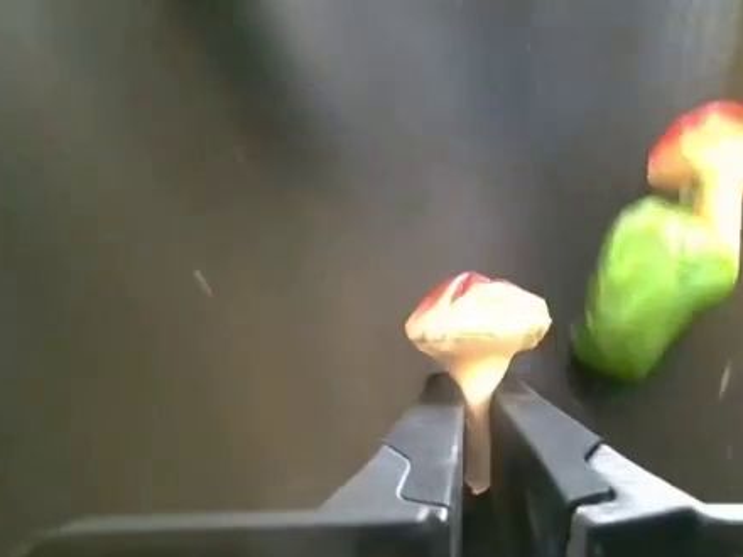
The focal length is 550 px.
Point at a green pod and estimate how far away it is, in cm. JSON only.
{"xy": [664, 277], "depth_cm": 11.5}
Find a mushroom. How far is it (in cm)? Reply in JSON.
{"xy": [480, 319], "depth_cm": 10.4}
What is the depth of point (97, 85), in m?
0.190
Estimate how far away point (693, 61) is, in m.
0.171
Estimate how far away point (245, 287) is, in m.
0.150
